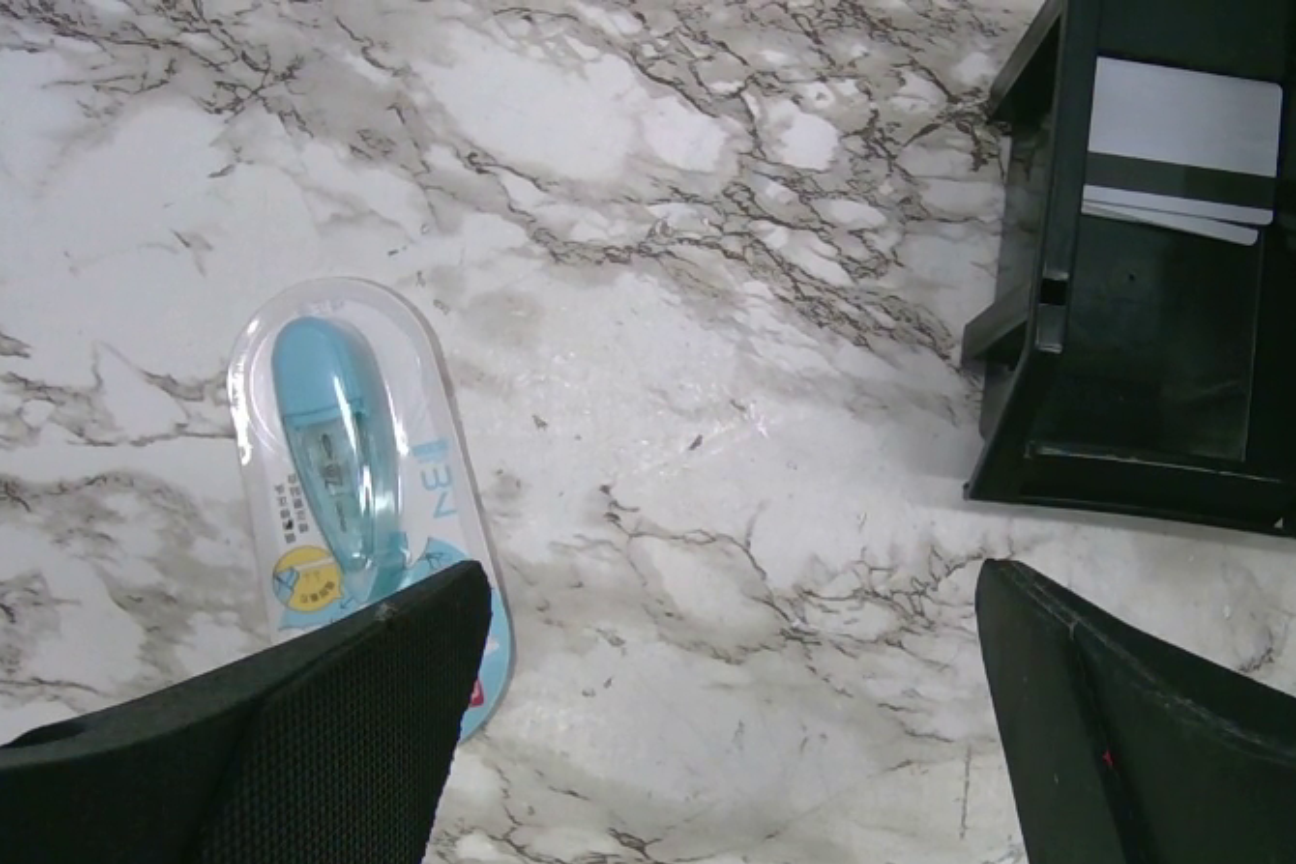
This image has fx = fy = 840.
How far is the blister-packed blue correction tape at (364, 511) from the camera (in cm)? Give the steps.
Physical size ≈ 7.7 cm
Edge pixels: (255, 546), (474, 486)
Size in the image = √((474 - 255)² + (546 - 486)²) = 227 px
Depth = focal length × physical size / size in the image = 840 × 7.7 / 227 = 28.5 cm
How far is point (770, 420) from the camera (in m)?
0.299
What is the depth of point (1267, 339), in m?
0.298
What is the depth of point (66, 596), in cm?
28.5
